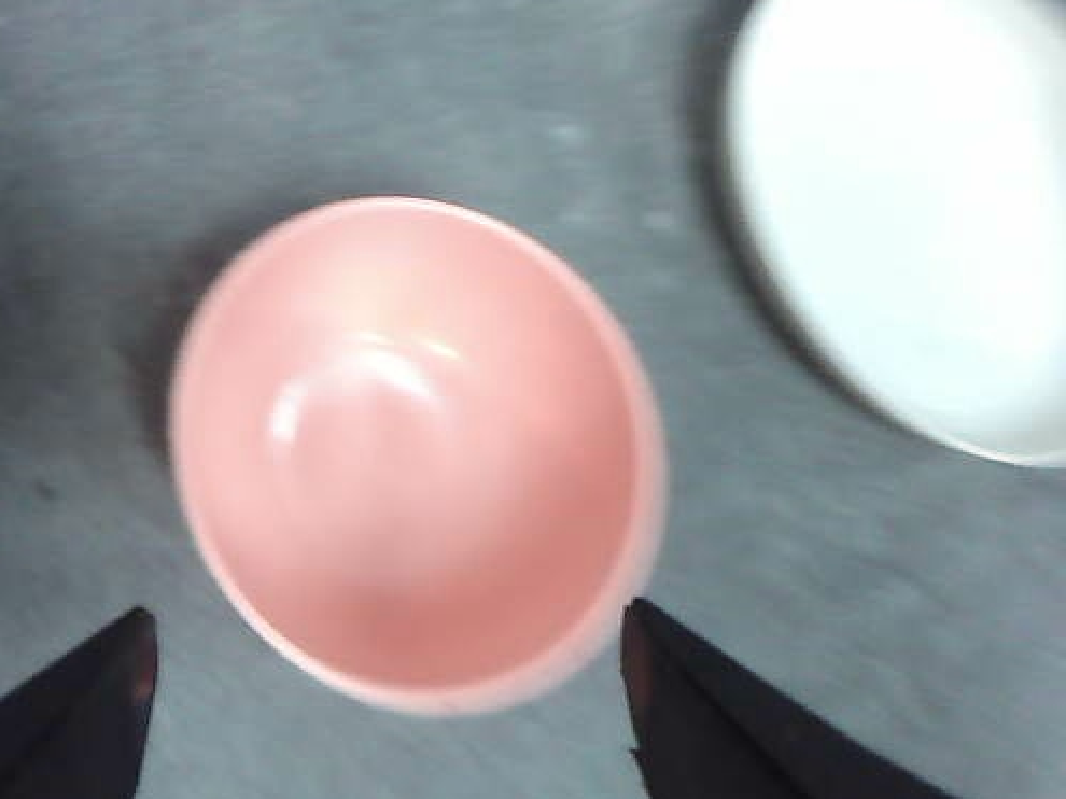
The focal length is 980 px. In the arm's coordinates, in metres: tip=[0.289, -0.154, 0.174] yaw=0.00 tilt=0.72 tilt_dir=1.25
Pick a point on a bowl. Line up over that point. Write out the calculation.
Bowl: at (416, 449)
Where the gripper would land: (243, 681)
Offset right in the image ≈ 0.046 m
Offset up in the image ≈ 0.064 m
Image right, in the arm's axes = (cos(yaw), sin(yaw)) = (cos(0.00), sin(0.00)) = (1.000, 0.000)
Image up, in the arm's axes = (-sin(yaw), cos(yaw)) = (0.000, 1.000)
Move = offset right × image right + offset up × image up = 0.046 × (1.000, 0.000) + 0.064 × (0.000, 1.000) = (0.046, 0.064) m
Goal = tip + move = (0.289, -0.154) + (0.046, 0.064) = (0.335, -0.090) m
Distance to move = √(0.046² + 0.064²) = 0.079 m
Lined up before the move (within 0.02 m)? 0.079 ≥ 0.02, so no
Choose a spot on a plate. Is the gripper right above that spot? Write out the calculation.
Plate: at (905, 181)
Where the gripper would land: (243, 681)
Offset right in the image ≈ 0.243 m
Offset up in the image ≈ 0.185 m
Image right, in the arm's axes = (cos(yaw), sin(yaw)) = (cos(0.00), sin(0.00)) = (1.000, 0.000)
Image up, in the arm's axes = (-sin(yaw), cos(yaw)) = (0.000, 1.000)
Move = offset right × image right + offset up × image up = 0.243 × (1.000, 0.000) + 0.185 × (0.000, 1.000) = (0.243, 0.185) m
Goal = tip + move = (0.289, -0.154) + (0.243, 0.185) = (0.532, 0.031) m
Distance to move = √(0.243² + 0.185²) = 0.305 m
Lined up (within 0.02 m)? 0.305 ≥ 0.02, so no
